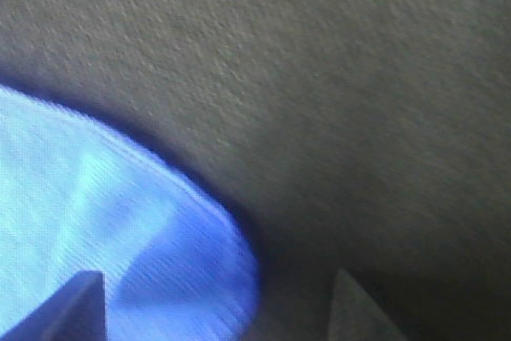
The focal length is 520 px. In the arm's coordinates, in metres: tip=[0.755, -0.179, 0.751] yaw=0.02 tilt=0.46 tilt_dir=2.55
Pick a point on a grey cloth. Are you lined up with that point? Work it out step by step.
Grey cloth: at (355, 89)
Spot straight below the gripper: (230, 297)
Gap right in the picture ≈ 0.028 m
Gap up in the picture ≈ 0.049 m
Picture right, in the arm's axes = (cos(yaw), sin(yaw)) = (cos(0.02), sin(0.02)) = (1.000, 0.020)
Picture up, in the arm's axes = (-sin(yaw), cos(yaw)) = (-0.020, 1.000)
Move = gap right · picture right + gap up · picture up = 0.028 · (1.000, 0.020) + 0.049 · (-0.020, 1.000) = (0.027, 0.050) m
Goal = tip + move = (0.755, -0.179) + (0.027, 0.050) = (0.782, -0.129) m
Length of the move = √(0.027² + 0.050²) = 0.057 m
Lined up (within 0.02 m)? 0.057 ≥ 0.02, so no
